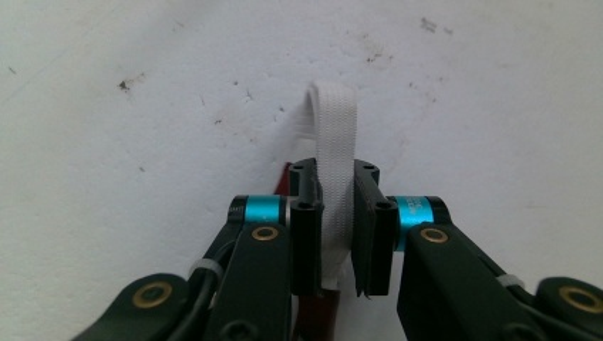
**Looking at this photo, what's the depth of the white woven strap? Reply in plain English.**
Its depth is about 4in.

